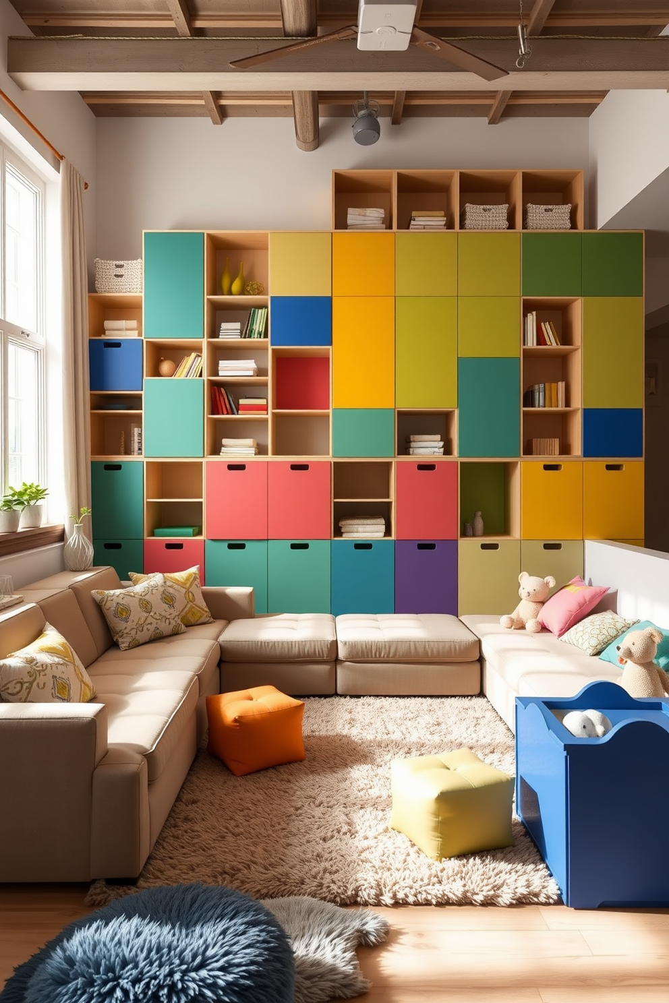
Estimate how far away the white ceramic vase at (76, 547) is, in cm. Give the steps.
Edges: (78, 523), (78, 571)
Actual size ≈ 25.5 cm
Size in pixels = 571 − 523 = 48 px
Focal length ≈ 710 px
Distance from the camera = focal length × actual size ÷ size in pixels = 710 × 25.5 ÷ 48 = 377.2 cm
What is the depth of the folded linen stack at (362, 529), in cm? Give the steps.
Edges: (340, 528), (385, 527)
Actual size ≈ 29.2 cm
Size in pixels = √((385 − 340)² + (528 − 527)²) = 45 px
Distance from the camera = focal length × actual size ÷ size in pixels = 710 × 29.2 ÷ 45 = 460.7 cm
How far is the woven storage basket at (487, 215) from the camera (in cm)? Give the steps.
Edges: (460, 216), (507, 217)
Actual size ≈ 29.8 cm
Size in pixels = √((507 − 460)² + (217 − 216)²) = 47 px
Distance from the camera = focal length × actual size ÷ size in pixels = 710 × 29.8 ÷ 47 = 450.2 cm
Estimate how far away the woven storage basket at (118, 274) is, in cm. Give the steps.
Edges: (94, 276), (142, 276)
Actual size ≈ 30.9 cm
Size in pixels = 142 − 94 = 48 px
Distance from the camera = focal length × actual size ÷ size in pixels = 710 × 30.9 ÷ 48 = 457.1 cm
